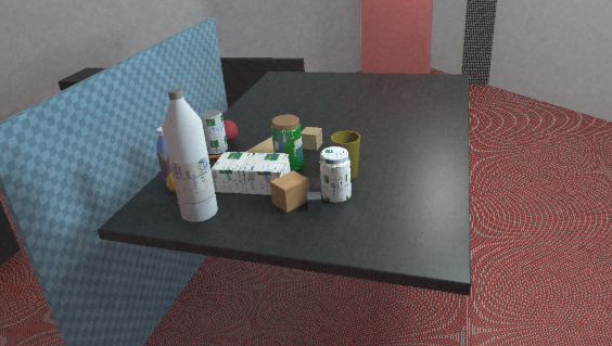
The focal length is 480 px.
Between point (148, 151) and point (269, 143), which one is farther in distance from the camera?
point (148, 151)

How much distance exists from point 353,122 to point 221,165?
1.705 feet

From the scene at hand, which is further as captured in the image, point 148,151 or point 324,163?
point 148,151

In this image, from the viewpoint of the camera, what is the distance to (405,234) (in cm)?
103.2

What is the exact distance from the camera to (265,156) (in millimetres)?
1239

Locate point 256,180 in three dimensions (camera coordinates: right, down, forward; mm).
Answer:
(-124, 18, 1190)

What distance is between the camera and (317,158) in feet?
4.437

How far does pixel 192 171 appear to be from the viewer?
1060mm

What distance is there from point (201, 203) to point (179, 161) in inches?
4.67

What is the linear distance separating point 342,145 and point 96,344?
101.7 centimetres

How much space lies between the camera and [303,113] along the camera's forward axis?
1.647 m

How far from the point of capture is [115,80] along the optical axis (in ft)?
4.840

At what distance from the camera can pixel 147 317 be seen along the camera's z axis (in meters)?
1.772

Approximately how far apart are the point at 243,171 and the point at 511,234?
147.5 centimetres

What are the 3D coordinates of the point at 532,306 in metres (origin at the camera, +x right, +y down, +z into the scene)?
(0.820, 0.482, 1.817)

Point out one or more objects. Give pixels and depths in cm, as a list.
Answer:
- box (249, 171): 118.1 cm
- can (214, 131): 137.8 cm
- block (290, 191): 111.3 cm
- jar (288, 139): 124.1 cm

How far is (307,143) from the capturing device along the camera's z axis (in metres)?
1.398

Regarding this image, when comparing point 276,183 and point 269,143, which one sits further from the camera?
point 269,143
